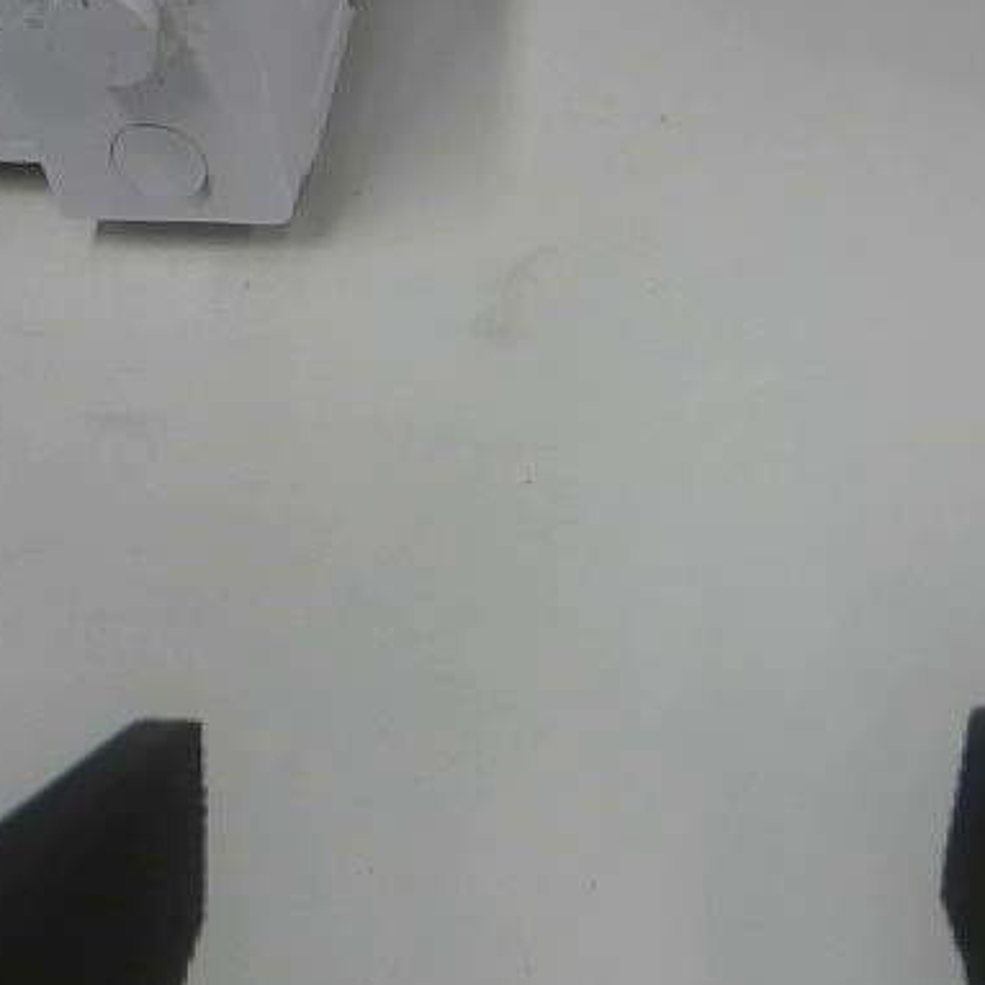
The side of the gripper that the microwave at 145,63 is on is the left.
